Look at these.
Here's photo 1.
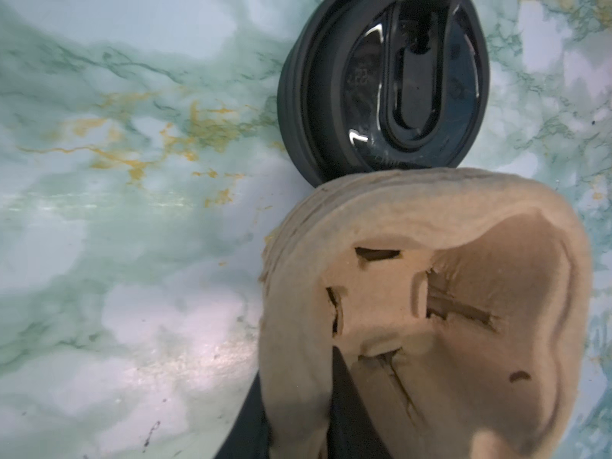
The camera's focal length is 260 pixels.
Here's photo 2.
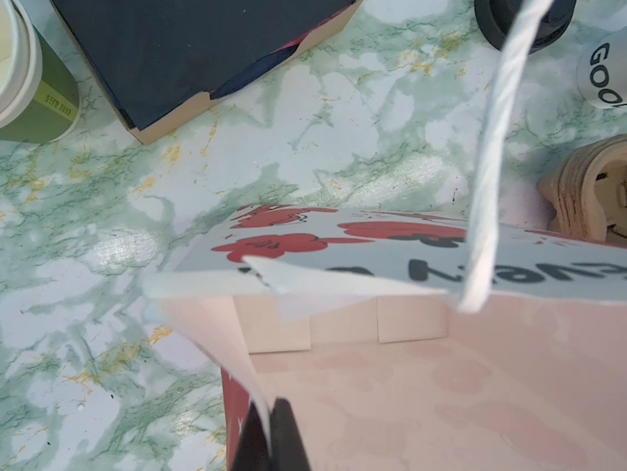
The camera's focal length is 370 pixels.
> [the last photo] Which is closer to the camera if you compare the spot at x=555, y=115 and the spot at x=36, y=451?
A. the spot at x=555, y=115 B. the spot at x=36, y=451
B
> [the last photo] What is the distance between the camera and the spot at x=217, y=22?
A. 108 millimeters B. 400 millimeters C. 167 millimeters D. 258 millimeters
D
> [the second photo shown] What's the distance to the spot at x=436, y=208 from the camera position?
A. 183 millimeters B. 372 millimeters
B
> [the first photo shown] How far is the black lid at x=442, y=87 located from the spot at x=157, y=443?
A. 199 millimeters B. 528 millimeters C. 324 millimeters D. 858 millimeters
A
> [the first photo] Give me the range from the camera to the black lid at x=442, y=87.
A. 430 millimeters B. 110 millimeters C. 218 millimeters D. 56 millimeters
B
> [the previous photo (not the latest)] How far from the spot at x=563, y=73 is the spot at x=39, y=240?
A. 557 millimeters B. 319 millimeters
B
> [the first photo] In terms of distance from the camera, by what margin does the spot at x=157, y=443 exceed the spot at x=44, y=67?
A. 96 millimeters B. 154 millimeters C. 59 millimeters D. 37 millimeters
D
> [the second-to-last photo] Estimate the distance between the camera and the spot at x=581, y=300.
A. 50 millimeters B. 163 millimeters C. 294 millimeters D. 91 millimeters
D
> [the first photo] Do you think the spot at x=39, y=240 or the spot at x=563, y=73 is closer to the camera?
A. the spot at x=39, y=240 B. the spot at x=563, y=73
A
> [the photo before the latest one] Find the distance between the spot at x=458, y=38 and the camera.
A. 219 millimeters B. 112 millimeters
B
